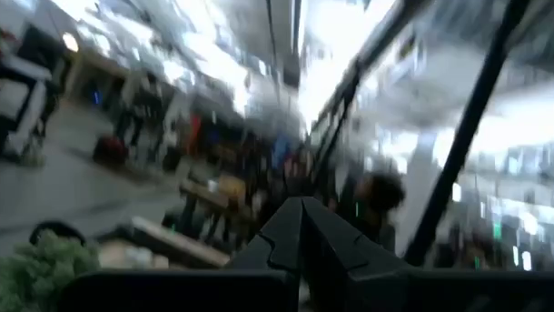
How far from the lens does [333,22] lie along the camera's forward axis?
344.0 centimetres

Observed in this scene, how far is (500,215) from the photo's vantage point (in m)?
3.83

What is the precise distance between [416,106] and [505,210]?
5.926 feet

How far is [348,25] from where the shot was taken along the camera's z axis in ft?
11.14

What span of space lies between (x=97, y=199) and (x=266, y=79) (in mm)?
3017

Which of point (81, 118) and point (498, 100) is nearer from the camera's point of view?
point (498, 100)

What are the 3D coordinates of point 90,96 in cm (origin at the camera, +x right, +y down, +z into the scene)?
(-313.6, -99.0, 494.2)

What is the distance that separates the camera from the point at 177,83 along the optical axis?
500.5cm

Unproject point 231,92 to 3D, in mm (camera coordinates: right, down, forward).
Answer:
(-766, -1060, 4946)

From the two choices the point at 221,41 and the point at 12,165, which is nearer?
the point at 12,165

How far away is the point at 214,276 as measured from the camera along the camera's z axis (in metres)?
0.04

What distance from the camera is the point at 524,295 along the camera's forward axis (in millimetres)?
36

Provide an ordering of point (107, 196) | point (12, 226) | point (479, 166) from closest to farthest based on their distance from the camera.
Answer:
point (12, 226), point (107, 196), point (479, 166)

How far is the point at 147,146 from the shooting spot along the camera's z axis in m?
5.03

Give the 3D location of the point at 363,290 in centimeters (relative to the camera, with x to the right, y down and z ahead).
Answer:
(1.6, 2.5, 5.4)

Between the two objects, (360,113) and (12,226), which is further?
(360,113)

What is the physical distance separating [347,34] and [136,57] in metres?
3.56

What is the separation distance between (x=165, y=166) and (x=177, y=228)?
11.456ft

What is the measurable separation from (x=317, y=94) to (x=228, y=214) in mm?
3248

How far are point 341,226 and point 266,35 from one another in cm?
445.9

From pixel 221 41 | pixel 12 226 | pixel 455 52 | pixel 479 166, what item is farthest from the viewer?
pixel 221 41

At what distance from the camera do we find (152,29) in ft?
15.74

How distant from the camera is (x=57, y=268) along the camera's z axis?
323mm
